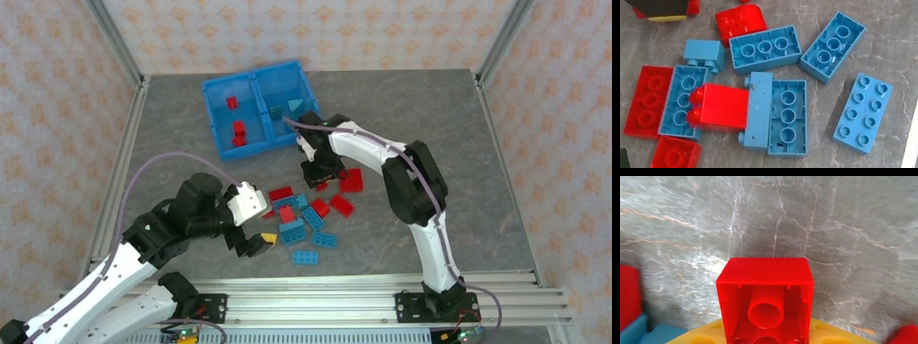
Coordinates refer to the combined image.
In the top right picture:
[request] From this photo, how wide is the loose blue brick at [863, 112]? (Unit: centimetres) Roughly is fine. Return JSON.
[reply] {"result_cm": 3}
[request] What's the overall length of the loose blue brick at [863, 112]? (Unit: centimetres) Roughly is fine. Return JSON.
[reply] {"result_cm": 6}
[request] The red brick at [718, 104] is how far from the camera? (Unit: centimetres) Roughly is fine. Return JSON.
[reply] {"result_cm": 25}
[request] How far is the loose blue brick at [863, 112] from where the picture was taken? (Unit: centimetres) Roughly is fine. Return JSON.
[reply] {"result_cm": 27}
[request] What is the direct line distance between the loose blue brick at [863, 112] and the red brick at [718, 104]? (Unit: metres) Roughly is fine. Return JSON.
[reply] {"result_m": 0.12}
